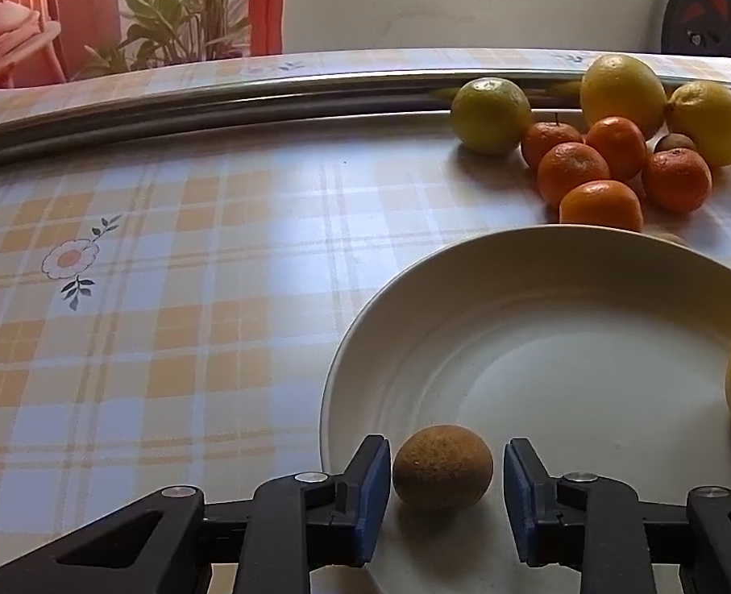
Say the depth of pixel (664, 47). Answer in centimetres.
Estimated at 134.6 centimetres.

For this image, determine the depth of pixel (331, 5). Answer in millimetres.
It's 1345 millimetres away.

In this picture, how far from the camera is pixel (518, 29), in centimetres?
Roughly 145.3 centimetres from the viewpoint.

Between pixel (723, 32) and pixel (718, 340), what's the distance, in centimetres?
Roughly 126.2 centimetres in a straight line.

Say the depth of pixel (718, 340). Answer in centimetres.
22.3 centimetres or so.

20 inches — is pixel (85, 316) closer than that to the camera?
Yes

